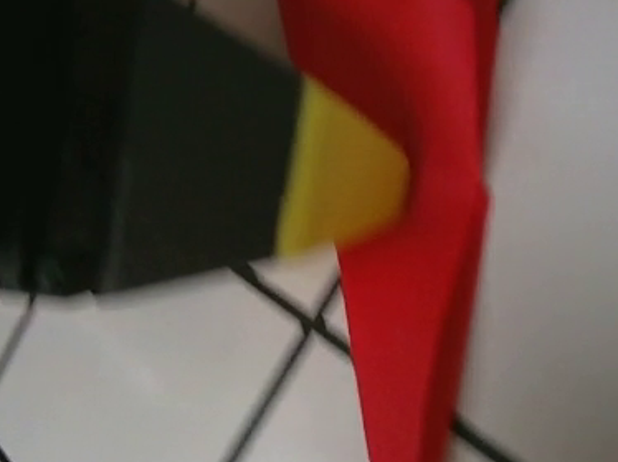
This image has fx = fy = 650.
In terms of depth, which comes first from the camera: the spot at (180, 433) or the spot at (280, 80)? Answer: spot at (280, 80)
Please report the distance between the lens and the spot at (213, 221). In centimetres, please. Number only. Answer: 12.1
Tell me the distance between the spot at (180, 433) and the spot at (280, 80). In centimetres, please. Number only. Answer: 10.2
